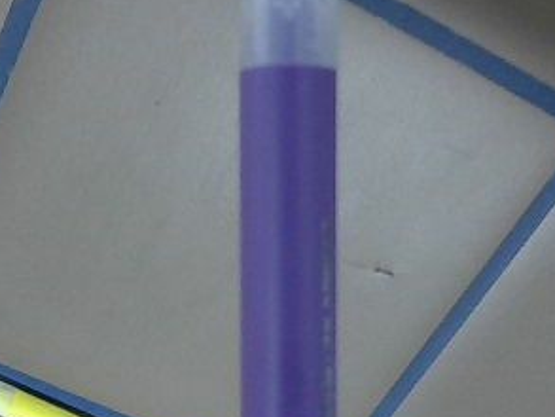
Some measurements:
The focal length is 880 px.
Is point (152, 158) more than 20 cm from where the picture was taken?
yes

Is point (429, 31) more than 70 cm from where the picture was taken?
no

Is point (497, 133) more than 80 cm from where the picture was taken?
no

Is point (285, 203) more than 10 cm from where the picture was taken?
yes

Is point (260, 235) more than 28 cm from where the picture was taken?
no

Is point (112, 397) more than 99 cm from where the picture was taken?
no

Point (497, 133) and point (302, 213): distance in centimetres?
27.1

